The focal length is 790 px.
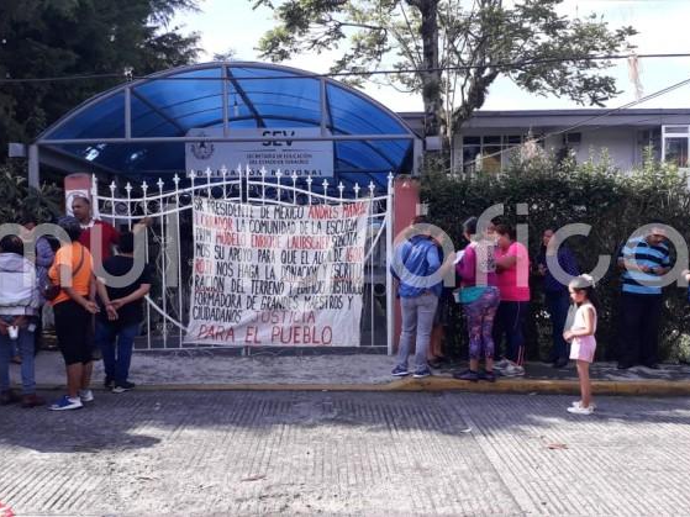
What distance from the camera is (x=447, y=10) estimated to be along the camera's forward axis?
21308 millimetres

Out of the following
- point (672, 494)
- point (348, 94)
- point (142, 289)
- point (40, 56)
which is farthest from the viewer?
point (40, 56)

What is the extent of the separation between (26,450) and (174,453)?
1.16m

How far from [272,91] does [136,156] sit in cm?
434

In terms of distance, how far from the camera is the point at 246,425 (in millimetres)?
7039

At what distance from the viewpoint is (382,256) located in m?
10.1

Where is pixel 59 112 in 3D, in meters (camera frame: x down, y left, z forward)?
(-2.76, 5.41, 14.97)

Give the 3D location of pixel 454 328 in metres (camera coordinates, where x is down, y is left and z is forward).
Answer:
(0.86, -1.34, 9.65)

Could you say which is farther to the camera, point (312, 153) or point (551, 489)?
point (312, 153)

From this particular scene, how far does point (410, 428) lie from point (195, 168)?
8883mm

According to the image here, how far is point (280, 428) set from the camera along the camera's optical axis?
6.92 m

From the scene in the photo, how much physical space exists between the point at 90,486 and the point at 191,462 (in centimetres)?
81

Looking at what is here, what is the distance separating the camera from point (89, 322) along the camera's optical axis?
749 centimetres

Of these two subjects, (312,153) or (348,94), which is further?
(312,153)

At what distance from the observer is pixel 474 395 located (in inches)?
329

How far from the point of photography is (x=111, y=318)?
7776mm

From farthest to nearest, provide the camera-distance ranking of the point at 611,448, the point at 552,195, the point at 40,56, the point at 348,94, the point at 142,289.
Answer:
the point at 40,56
the point at 348,94
the point at 552,195
the point at 142,289
the point at 611,448

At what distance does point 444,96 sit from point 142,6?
8.71m

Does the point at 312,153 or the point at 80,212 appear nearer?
the point at 80,212

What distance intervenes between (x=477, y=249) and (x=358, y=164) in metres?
9.34

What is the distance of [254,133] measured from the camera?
41.6 ft

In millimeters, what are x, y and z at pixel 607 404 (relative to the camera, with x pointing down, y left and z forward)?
(1490, -2690, 8127)

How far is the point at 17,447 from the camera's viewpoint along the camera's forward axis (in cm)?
625
